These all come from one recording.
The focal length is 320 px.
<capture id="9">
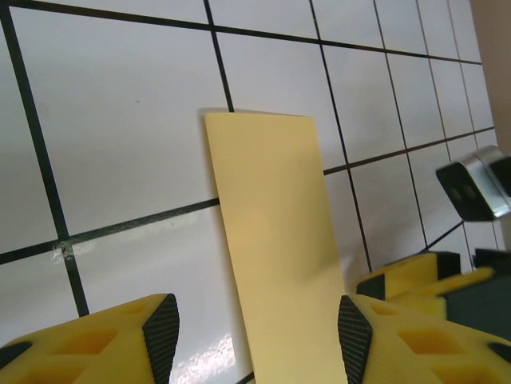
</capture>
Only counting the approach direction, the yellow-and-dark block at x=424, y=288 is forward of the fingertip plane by 57 mm.
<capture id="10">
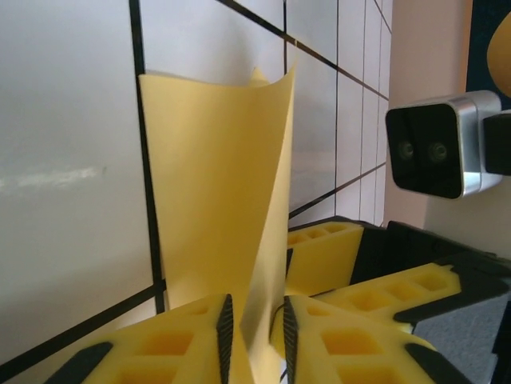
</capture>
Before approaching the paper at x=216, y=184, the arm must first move 15 mm to the left and 25 mm up.
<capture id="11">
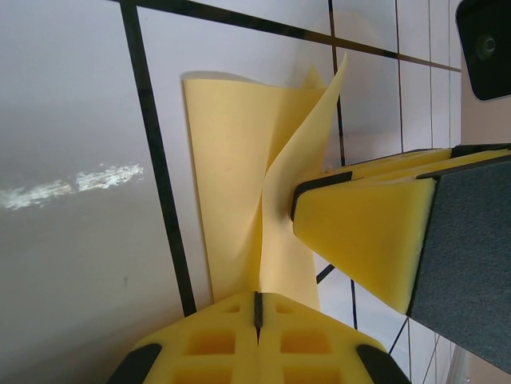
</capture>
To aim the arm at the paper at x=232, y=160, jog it 8 mm to the left and 39 mm up.
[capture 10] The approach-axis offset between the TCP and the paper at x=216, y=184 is 35 mm.
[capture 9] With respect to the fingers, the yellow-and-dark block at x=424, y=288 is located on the right.
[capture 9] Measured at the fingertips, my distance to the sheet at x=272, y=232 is 105 mm.
